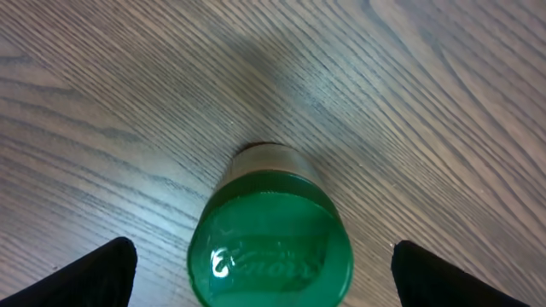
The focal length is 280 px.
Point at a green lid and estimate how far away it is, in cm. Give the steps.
Pixel: (272, 243)
Edges: (192, 239), (348, 239)
Apparent span = 348 − 192 = 156 px
Real span ≈ 6.0 cm
Distance = focal length × real span ÷ apparent span = 280 × 6.0 ÷ 156 = 10.8 cm
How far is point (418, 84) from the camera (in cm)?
17.5
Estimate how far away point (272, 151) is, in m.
0.166
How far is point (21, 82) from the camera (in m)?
0.173
